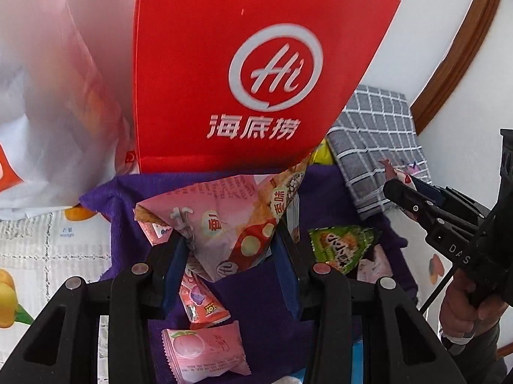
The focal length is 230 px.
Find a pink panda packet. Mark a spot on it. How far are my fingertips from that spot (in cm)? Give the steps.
Where the fingertips would meet: at (229, 226), depth ≈ 13.1 cm
Pink panda packet: at (228, 218), depth ≈ 10.1 cm
Forward = object depth - fingertip depth = 10.1 - 13.1 = -3.0 cm
Right of the fingertips ≈ 0.0 cm
Down from the fingertips ≈ -1.2 cm
Total distance = √(forward² + right² + down²) = √((-3.0)² + 0.0² + (-1.2)²) = 3.2 cm
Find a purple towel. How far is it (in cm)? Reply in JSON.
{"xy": [276, 342], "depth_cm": 16.7}
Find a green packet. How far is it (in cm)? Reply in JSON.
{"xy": [340, 246], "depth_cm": 22.6}
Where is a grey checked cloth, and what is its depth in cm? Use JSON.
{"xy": [374, 128], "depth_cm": 36.3}
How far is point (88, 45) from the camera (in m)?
0.192
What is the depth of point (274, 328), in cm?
17.7
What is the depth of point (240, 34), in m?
0.139
